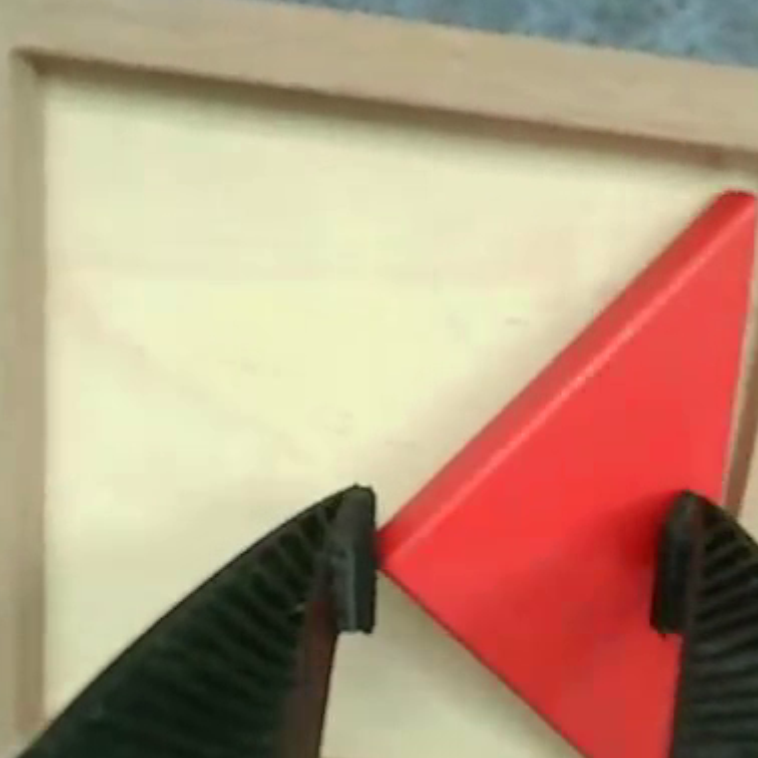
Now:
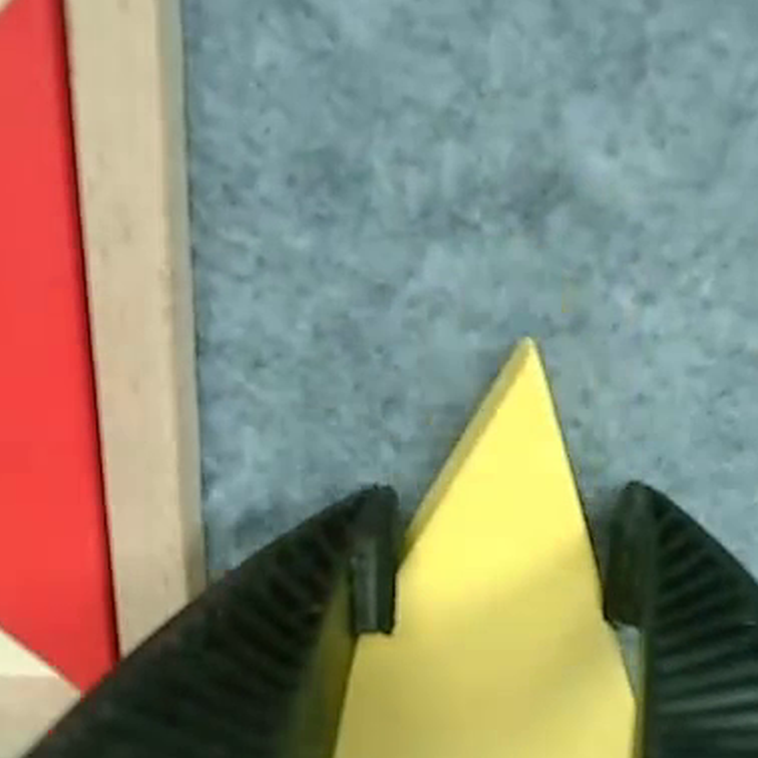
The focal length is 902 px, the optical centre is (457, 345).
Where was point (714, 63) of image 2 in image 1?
out of view
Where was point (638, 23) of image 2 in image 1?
out of view
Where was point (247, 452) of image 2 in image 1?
out of view
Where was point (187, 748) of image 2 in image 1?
on the gripper
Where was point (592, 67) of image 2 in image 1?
out of view
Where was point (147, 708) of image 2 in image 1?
on the gripper
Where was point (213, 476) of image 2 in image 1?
out of view
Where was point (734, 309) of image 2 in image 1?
out of view
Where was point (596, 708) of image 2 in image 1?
out of view
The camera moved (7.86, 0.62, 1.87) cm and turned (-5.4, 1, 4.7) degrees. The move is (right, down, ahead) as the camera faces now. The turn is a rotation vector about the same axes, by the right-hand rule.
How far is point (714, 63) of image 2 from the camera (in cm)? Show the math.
Same point in image 1: out of view, so can't triangulate
Estimated depth ≈ 10.3 cm
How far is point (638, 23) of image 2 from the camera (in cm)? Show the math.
Same point in image 1: out of view, so can't triangulate
Estimated depth ≈ 10.2 cm
